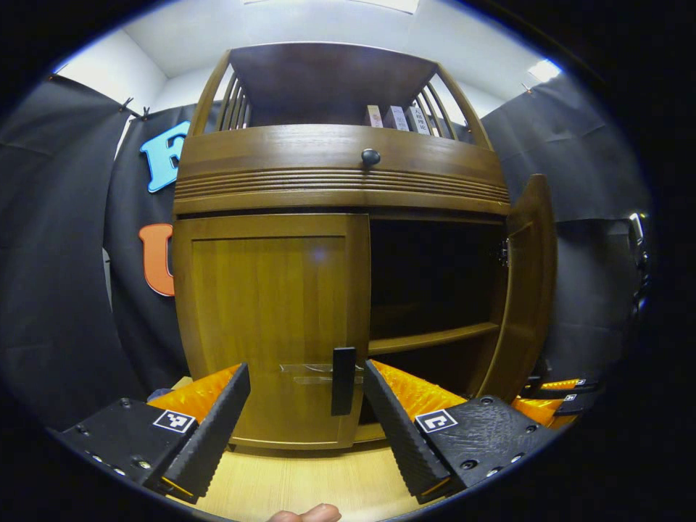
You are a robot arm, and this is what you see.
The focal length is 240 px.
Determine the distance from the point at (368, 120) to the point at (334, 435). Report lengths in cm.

86.0 cm.

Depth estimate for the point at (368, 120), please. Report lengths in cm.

54.8 cm.

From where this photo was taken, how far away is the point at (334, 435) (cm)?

32.2 cm.

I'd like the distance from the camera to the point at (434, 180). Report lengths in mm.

310 mm.

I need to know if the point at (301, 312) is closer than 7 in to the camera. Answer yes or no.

No.

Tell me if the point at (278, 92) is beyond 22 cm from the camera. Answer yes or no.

Yes.

